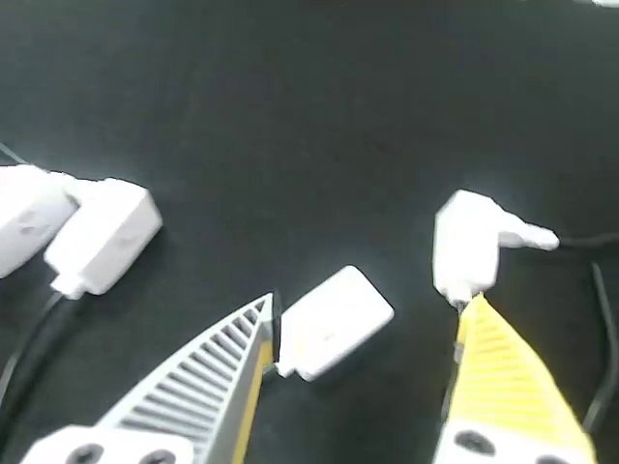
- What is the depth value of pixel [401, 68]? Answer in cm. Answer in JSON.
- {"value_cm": 31.9}
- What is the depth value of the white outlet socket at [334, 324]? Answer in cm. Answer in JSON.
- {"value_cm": 19.6}
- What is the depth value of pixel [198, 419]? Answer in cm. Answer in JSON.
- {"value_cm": 8.3}
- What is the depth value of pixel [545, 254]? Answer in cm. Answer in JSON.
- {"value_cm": 25.2}
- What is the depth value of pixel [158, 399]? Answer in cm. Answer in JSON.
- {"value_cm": 8.6}
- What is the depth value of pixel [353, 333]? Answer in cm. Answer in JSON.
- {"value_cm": 19.4}
